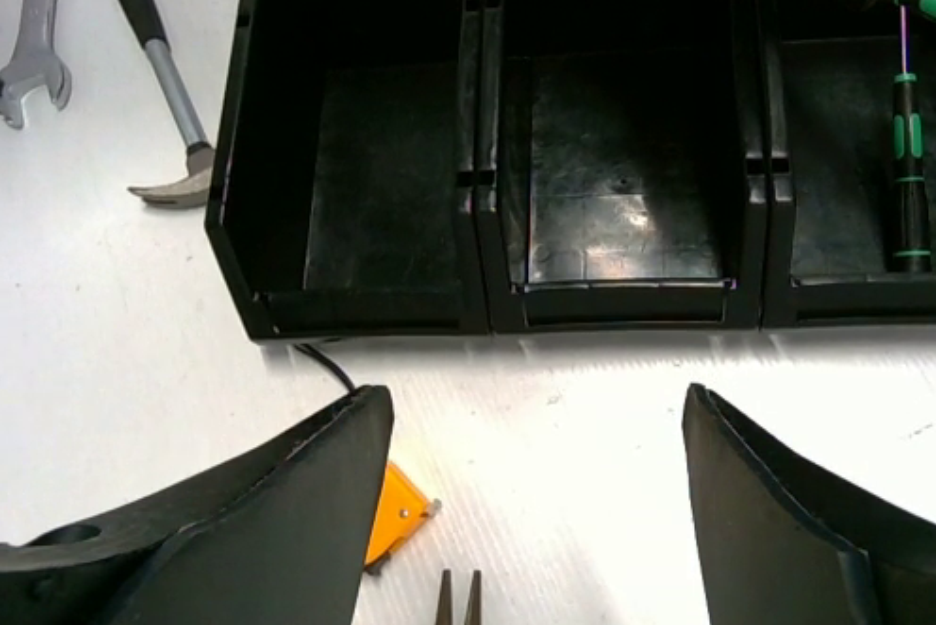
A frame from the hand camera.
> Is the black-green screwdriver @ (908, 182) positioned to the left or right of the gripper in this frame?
right
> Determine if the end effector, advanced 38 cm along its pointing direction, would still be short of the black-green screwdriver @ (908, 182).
nope
